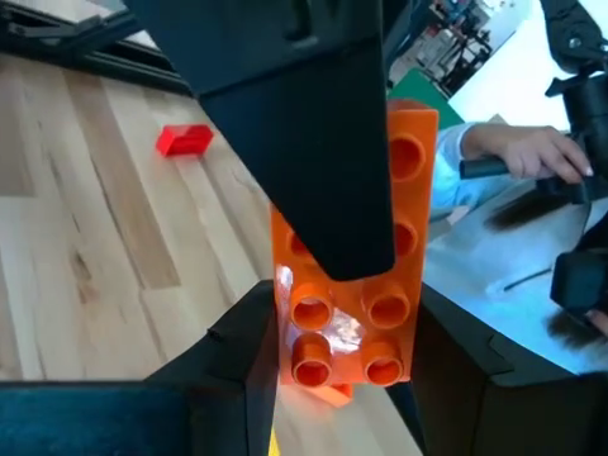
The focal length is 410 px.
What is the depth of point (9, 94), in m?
0.397
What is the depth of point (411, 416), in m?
0.443
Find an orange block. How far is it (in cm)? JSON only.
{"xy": [347, 321], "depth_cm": 8.9}
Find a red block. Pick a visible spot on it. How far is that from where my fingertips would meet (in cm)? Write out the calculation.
Where the fingertips would meet: at (342, 303), depth ≈ 11.0 cm
Red block: at (184, 139), depth ≈ 47.9 cm
Forward = object depth − fingertip depth = 47.9 − 11.0 = 36.9 cm
Right of the fingertips ≈ -15.1 cm
Down from the fingertips ≈ -12.7 cm
Total distance = √(forward² + right² + down²) = √(36.9² + (-15.1)² + (-12.7)²) = 41.8 cm
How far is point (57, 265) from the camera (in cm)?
31.6
